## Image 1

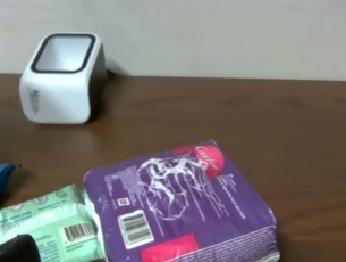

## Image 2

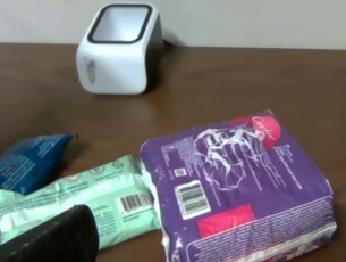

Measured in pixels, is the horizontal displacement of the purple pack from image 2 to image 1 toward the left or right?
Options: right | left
left
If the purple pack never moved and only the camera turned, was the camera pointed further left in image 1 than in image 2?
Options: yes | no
no
